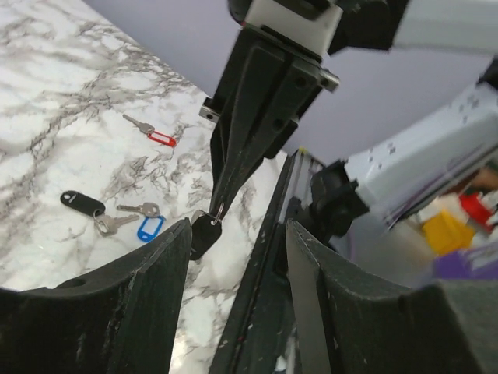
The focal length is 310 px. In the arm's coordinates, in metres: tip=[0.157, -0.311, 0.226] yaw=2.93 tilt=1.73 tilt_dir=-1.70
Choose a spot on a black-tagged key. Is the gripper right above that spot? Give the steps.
Black-tagged key: pixel (204, 234)
Spot straight below the gripper: (126, 372)
Offset right in the image: about 0.006 m
Offset up in the image: about 0.052 m
Image right, in the arm's axes = (cos(yaw), sin(yaw)) = (cos(2.93), sin(2.93)) = (-0.978, 0.210)
Image up, in the arm's axes = (-sin(yaw), cos(yaw)) = (-0.210, -0.978)
Move = offset right * image right + offset up * image up = 0.006 * (-0.978, 0.210) + 0.052 * (-0.210, -0.978) = (-0.017, -0.050) m
New position = tip + move = (0.157, -0.311) + (-0.017, -0.050) = (0.140, -0.361) m
Distance to move = sqrt((-0.017)^2 + (-0.050)^2) = 0.053 m
Lined up (within 0.02 m)? 0.053 >= 0.02, so no
